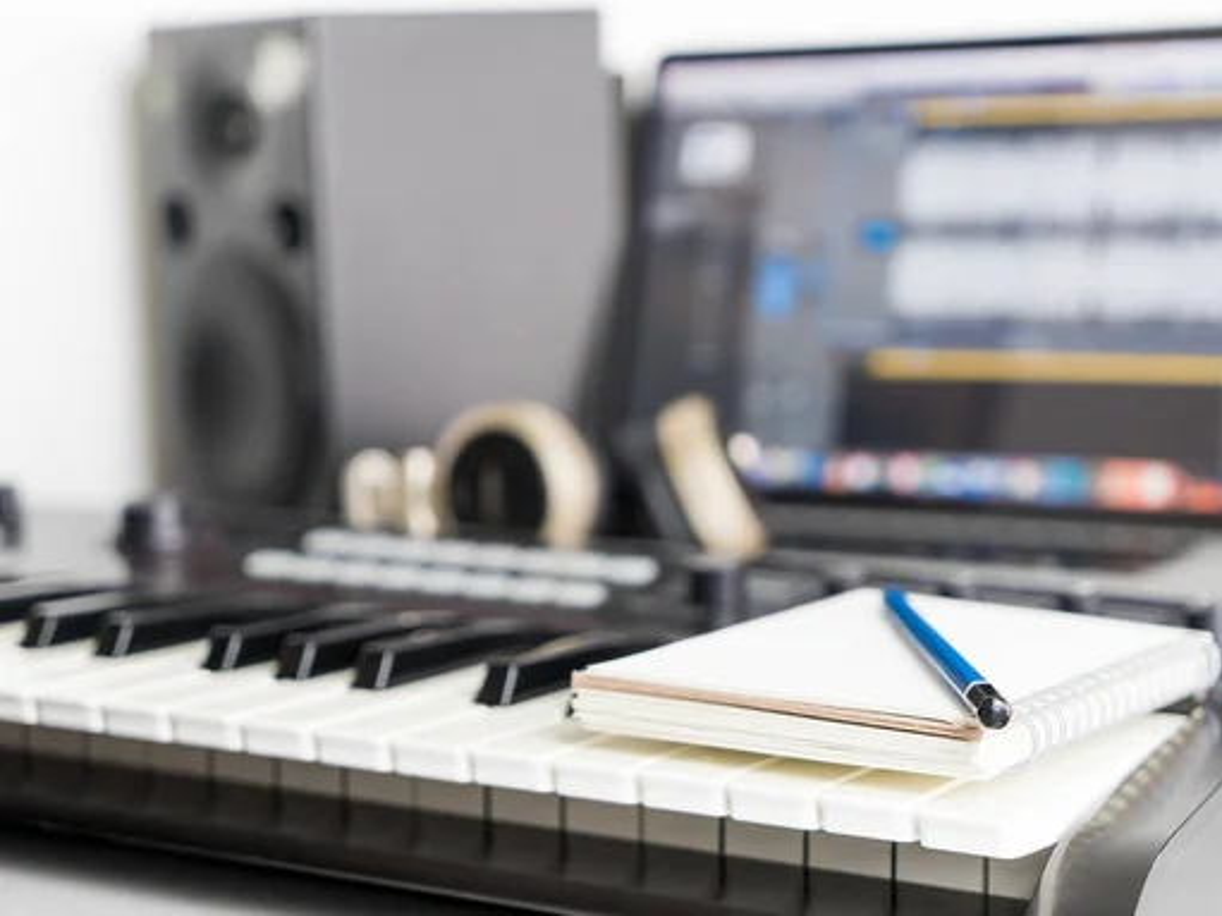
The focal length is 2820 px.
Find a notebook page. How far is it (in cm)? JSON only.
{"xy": [886, 661], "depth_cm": 76.2}
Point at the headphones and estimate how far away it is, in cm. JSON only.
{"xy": [555, 481], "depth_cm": 107.3}
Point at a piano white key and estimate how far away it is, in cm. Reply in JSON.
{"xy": [1041, 792], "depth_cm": 71.0}
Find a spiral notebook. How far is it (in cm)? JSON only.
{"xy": [895, 689], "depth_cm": 73.0}
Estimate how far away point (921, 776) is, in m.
0.716
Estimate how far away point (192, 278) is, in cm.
122.8
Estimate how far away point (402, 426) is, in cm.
121.4
